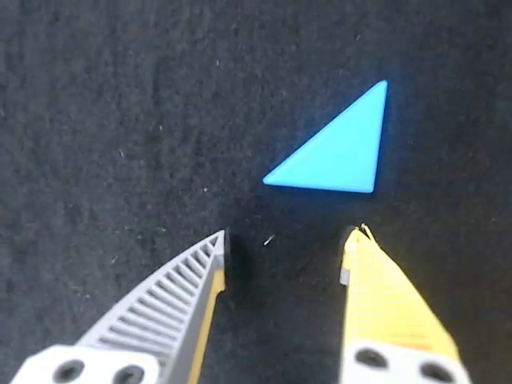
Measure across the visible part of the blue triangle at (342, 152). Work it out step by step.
Real size ≈ 2.9 cm
Endpoints: (322, 128), (373, 190)
Apparent size = √((373 - 322)² + (190 - 128)²) = 80 px
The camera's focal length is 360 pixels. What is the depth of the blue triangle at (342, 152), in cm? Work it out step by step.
Depth = focal length · real size / apparent size = 360 · 2.9 / 80 = 13.1 cm
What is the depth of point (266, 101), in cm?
13.1
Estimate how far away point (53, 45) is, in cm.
13.2
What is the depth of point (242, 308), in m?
0.141
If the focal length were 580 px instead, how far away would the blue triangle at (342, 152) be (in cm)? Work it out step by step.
Depth = focal length · real size / apparent size = 580 · 2.9 / 80 = 21.0 cm
